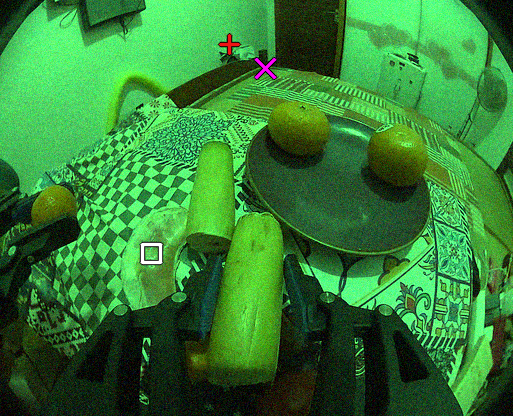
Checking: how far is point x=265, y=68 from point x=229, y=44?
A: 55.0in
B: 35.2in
B
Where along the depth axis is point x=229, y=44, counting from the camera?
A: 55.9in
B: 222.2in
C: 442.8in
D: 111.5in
A
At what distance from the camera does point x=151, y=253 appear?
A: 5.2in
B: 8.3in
A
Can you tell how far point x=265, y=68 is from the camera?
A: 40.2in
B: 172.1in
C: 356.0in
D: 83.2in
A
